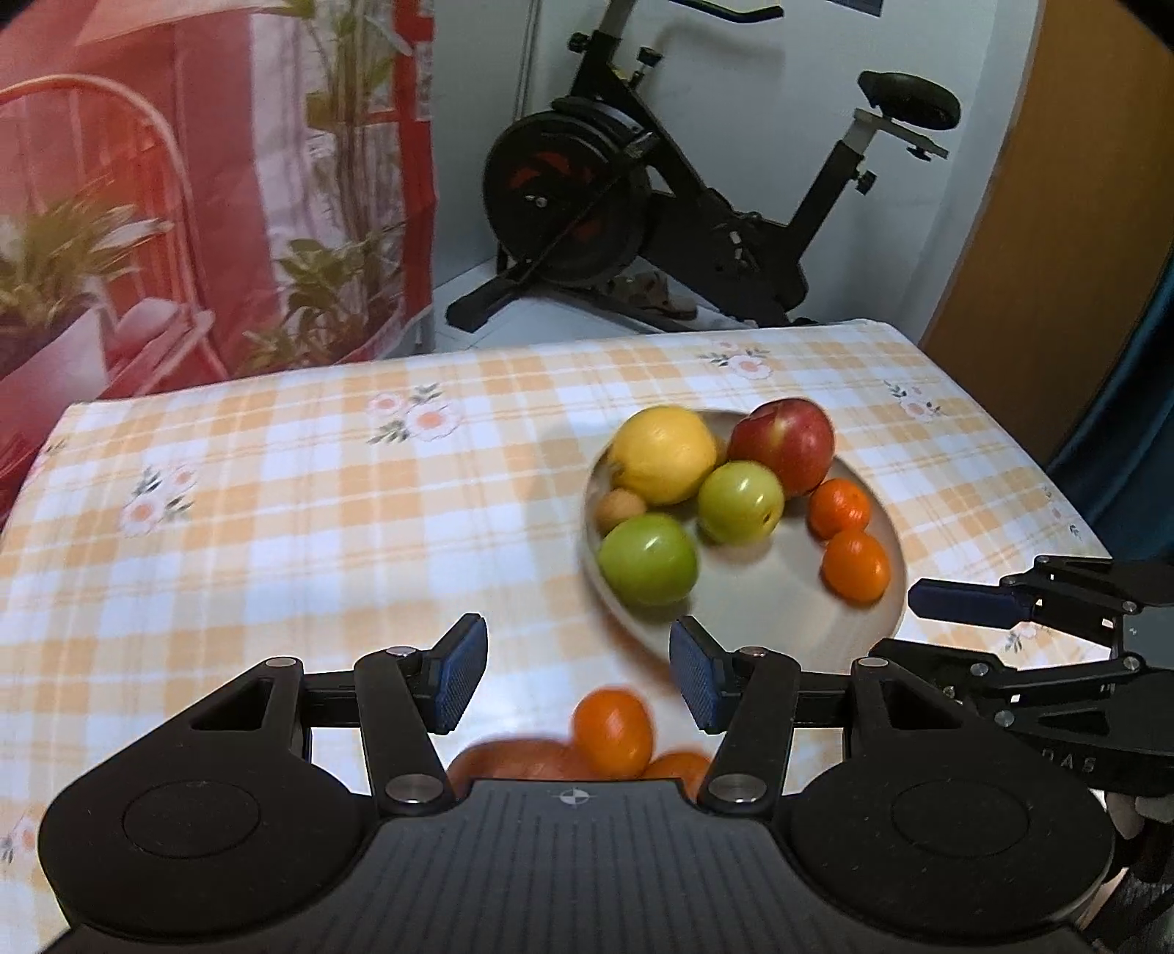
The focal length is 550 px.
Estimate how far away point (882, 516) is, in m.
0.304
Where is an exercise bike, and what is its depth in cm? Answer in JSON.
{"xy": [572, 207], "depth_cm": 118.0}
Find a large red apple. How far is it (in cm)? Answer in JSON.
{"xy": [789, 435], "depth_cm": 29.4}
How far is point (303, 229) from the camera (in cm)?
60.3
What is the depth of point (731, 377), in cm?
42.9
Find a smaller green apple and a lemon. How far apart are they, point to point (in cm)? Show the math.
Smaller green apple: pixel (739, 498), depth ≈ 27.7 cm
Lemon: pixel (662, 452), depth ≈ 28.7 cm
Difference in the image plane ≈ 4.7 cm
Depth difference = 28.7 − 27.7 = 1.0 cm
Distance = √(difference in the image plane² + depth difference²) = √(4.7² + 1.0²) = 4.8 cm
